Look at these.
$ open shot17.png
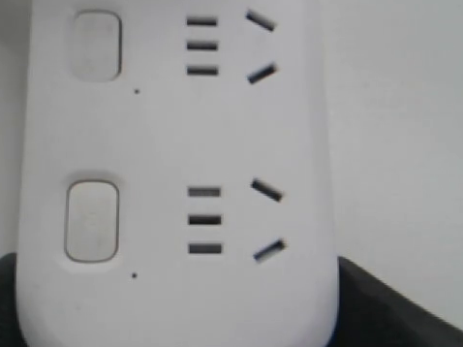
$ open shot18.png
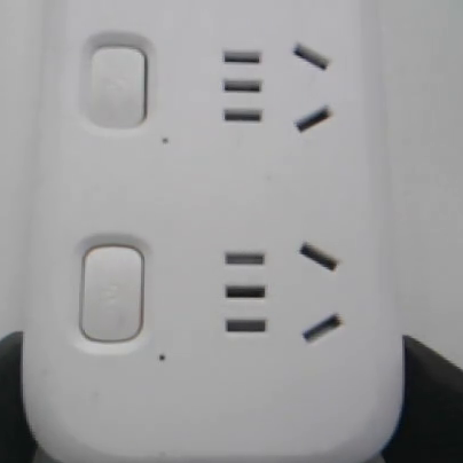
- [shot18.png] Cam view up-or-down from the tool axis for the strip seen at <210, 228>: up
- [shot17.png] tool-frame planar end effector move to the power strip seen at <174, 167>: 0.1 centimetres to the left and 4.1 centimetres up
